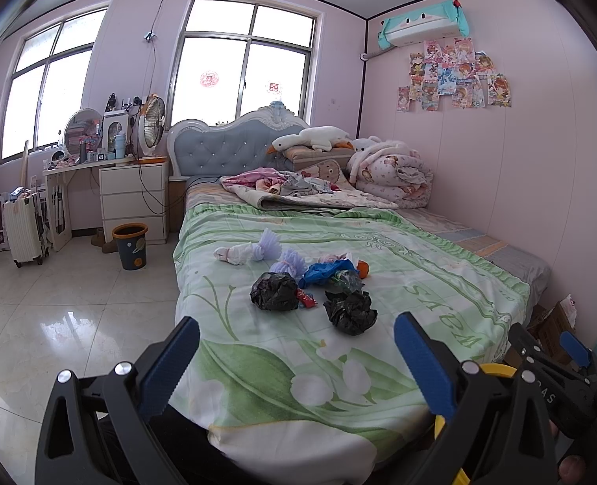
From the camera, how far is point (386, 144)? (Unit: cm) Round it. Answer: Roughly 176 cm.
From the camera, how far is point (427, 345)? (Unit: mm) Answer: I'd estimate 78 mm.
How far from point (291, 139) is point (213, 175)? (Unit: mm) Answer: Best guess: 758 mm.
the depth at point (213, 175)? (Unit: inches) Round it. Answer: Close to 80 in.
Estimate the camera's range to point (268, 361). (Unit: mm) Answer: Close to 275 mm.
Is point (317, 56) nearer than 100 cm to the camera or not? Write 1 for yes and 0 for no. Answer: 0
